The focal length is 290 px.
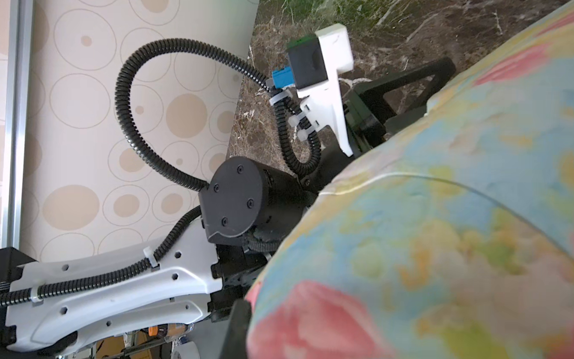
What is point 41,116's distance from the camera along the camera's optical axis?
1.628 ft

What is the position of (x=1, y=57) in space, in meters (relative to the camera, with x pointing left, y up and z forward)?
(0.491, 0.196, 0.429)

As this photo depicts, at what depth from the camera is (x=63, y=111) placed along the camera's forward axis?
0.516 m

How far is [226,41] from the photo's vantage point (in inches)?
26.18

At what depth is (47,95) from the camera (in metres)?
0.489

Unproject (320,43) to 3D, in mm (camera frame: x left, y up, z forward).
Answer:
(-22, 87, 191)

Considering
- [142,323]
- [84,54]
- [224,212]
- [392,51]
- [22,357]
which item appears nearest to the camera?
[224,212]

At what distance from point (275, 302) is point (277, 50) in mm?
555

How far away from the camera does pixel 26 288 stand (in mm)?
253

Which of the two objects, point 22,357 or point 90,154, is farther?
point 90,154

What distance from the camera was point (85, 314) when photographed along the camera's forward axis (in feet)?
0.841

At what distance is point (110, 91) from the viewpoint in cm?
55.3

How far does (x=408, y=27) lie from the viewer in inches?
14.26

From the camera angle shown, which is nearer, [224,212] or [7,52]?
[224,212]

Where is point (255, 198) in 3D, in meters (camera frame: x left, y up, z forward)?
(0.022, -0.012, 0.195)

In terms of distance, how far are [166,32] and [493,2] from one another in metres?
0.561

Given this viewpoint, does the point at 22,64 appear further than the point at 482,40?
Yes

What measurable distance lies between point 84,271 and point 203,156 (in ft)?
1.618

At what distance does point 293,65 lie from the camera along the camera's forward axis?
0.200 m

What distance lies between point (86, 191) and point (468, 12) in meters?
0.724

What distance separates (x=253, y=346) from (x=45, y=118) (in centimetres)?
64.6

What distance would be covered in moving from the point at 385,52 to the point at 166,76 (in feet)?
1.530

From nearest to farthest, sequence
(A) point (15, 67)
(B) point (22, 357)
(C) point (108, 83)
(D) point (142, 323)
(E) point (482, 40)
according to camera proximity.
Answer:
1. (B) point (22, 357)
2. (E) point (482, 40)
3. (D) point (142, 323)
4. (A) point (15, 67)
5. (C) point (108, 83)
